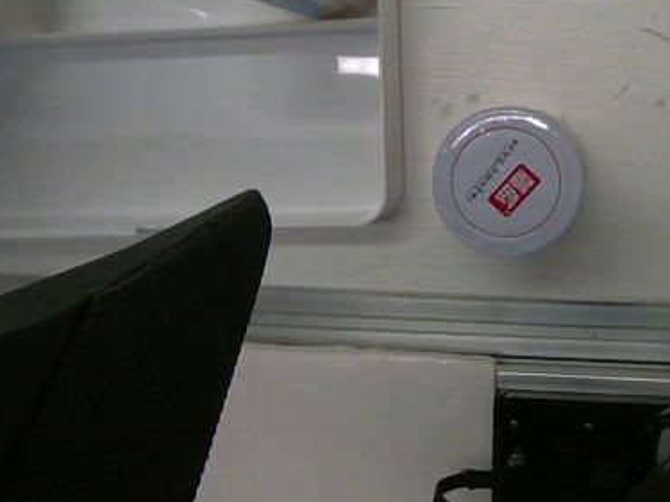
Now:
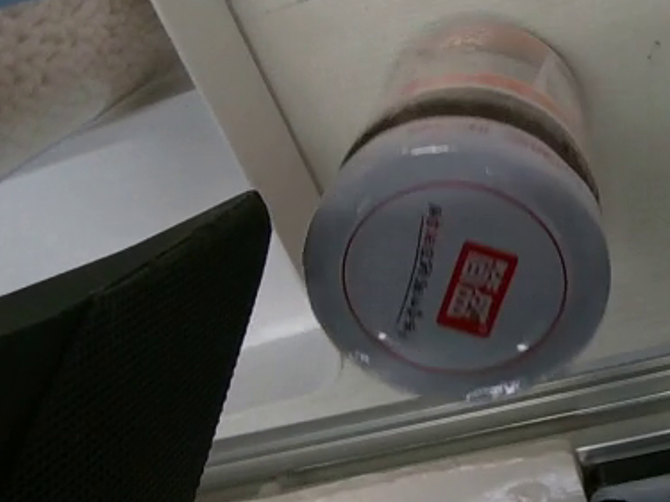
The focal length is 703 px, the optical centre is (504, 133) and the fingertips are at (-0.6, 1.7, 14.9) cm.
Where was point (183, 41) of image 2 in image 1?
out of view
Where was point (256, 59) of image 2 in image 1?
[399, 30]
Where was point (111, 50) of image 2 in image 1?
out of view
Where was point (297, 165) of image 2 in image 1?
[398, 91]
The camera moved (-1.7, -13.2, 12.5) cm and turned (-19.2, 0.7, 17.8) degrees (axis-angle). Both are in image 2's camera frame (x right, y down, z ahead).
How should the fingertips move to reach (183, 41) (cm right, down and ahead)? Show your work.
In image 1: out of view, so can't triangulate
Depth ≈ 18.1 cm
Right of the camera = (x - centre x) · depth / focal length = (183 - 504) · 18.1 / 703 = -8.3 cm
Down from the camera = (y - centre y) · depth / focal length = (41 - 133) · 18.1 / 703 = -2.4 cm
Offset = (right, down, depth) - fingertips = (-8.3, -2.4, 18.1) - (-0.6, 1.7, 14.9) = (-7.7, -4.1, 3.2) cm
Between the fingers? no
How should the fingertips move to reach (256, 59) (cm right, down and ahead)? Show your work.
In image 1: (399, 30)
Lens distortion: small
Corrected for the turn = (399, 30) rotated by (19.2, -0.7, -17.8) degrees = (310, -185)
Parallax in y = -185 - 59 = -244 px
Pixels from centre = -185 - 133 = -318 px
Depth = (focal length · move down - pixels from centre · move ahead) / parallax = (703 · (-13.2) - (-318) · 12.5) / (-244) = (-9279.6 - (-3975)) / (-244) = -5304.6 / (-244) = 21.7 cm
Right of the camera = (x - centre x) · depth / focal length = (256 - 504) · 21.7 / 703 = -7.7 cm
Down from the camera = (y - centre y) · depth / focal length = (59 - 133) · 21.7 / 703 = -2.3 cm
Offset = (right, down, depth) - fingertips = (-7.7, -2.3, 21.7) - (-0.6, 1.7, 14.9) = (-7.1, -4.0, 6.8) cm
Between the fingers? no
